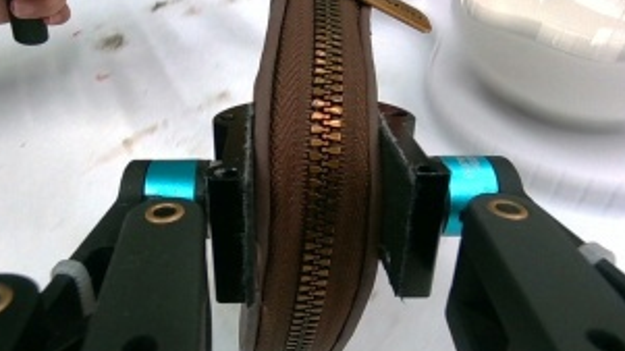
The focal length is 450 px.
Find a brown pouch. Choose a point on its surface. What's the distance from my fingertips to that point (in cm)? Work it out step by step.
Where the fingertips would meet: at (309, 192), depth ≈ 11.2 cm
Brown pouch: at (314, 106), depth ≈ 9.4 cm
Ahead = object depth - fingertip depth = 9.4 - 11.2 = -1.8 cm
Right of the fingertips ≈ 0.0 cm
Down from the fingertips ≈ -1.9 cm
Straight-line distance = √(ahead² + right² + down²) = √((-1.8)² + 0.0² + (-1.9)²) = 2.6 cm
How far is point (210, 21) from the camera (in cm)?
38.7
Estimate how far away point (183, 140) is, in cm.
27.9
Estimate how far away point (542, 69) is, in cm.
17.8
